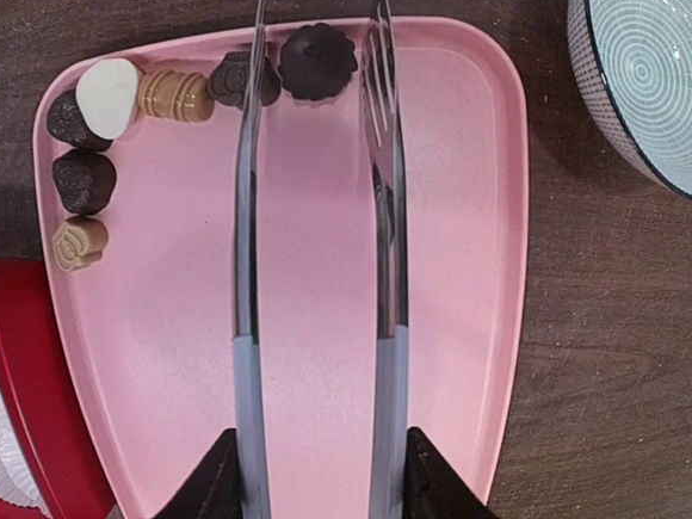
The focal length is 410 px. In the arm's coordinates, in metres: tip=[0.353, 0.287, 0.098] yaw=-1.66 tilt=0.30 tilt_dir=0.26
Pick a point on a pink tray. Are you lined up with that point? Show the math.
Pink tray: at (144, 316)
Going straight down, the gripper lands at: (341, 330)
Offset right in the picture ≈ -0.095 m
Offset up in the picture ≈ 0.003 m
Picture right, in the arm's axes = (cos(yaw), sin(yaw)) = (cos(-1.66), sin(-1.66)) = (-0.089, -0.996)
Picture up, in the arm's axes = (-sin(yaw), cos(yaw)) = (0.996, -0.089)
Move = offset right × picture right + offset up × picture up = -0.095 × (-0.089, -0.996) + 0.003 × (0.996, -0.089) = (0.011, 0.094) m
Goal = tip + move = (0.353, 0.287) + (0.011, 0.094) = (0.364, 0.381) m
Distance to move = √(0.011² + 0.094²) = 0.095 m
Lined up (within 0.02 m)? 0.095 ≥ 0.02, so no
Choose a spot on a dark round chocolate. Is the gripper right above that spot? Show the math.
Dark round chocolate: at (319, 62)
Going straight down, the gripper lands at: (341, 330)
Offset right in the picture ≈ -0.006 m
Offset up in the picture ≈ 0.108 m
Picture right, in the arm's axes = (cos(yaw), sin(yaw)) = (cos(-1.66), sin(-1.66)) = (-0.089, -0.996)
Picture up, in the arm's axes = (-sin(yaw), cos(yaw)) = (0.996, -0.089)
Move = offset right × picture right + offset up × picture up = -0.006 × (-0.089, -0.996) + 0.108 × (0.996, -0.089) = (0.108, -0.004) m
Goal = tip + move = (0.353, 0.287) + (0.108, -0.004) = (0.461, 0.283) m
Distance to move = √(0.108² + (-0.004)²) = 0.108 m
Lined up (within 0.02 m)? 0.108 ≥ 0.02, so no
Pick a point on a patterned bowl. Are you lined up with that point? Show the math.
Patterned bowl: at (629, 17)
Going straight down, the gripper lands at: (341, 330)
Offset right in the picture ≈ 0.133 m
Offset up in the picture ≈ 0.140 m
Picture right, in the arm's axes = (cos(yaw), sin(yaw)) = (cos(-1.66), sin(-1.66)) = (-0.089, -0.996)
Picture up, in the arm's axes = (-sin(yaw), cos(yaw)) = (0.996, -0.089)
Move = offset right × picture right + offset up × picture up = 0.133 × (-0.089, -0.996) + 0.140 × (0.996, -0.089) = (0.128, -0.145) m
Goal = tip + move = (0.353, 0.287) + (0.128, -0.145) = (0.481, 0.142) m
Distance to move = √(0.128² + (-0.145)²) = 0.193 m
Lined up (within 0.02 m)? 0.193 ≥ 0.02, so no
